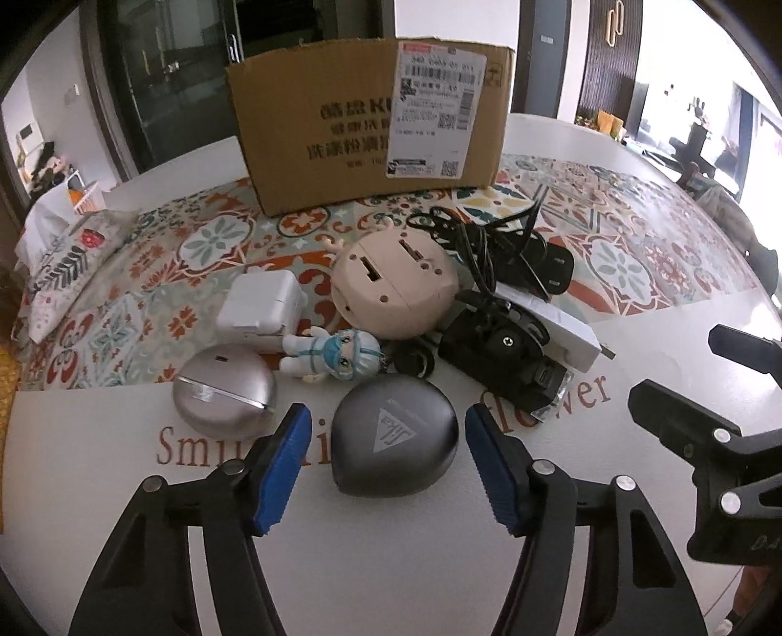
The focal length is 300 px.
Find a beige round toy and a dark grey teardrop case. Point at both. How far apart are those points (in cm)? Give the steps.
Beige round toy: at (394, 289), depth ≈ 15.1 cm
Dark grey teardrop case: at (394, 438), depth ≈ 11.1 cm
Difference across the image ≈ 6.3 cm
Depth difference = 15.1 - 11.1 = 4.0 cm
Total distance = √(difference across the image² + depth difference²) = √(6.3² + 4.0²) = 7.5 cm
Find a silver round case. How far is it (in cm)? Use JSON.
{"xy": [225, 389], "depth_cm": 12.6}
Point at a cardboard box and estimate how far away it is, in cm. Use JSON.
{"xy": [372, 123], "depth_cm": 19.7}
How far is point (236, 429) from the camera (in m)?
0.125
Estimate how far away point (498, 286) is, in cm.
13.8
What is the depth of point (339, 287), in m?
0.157
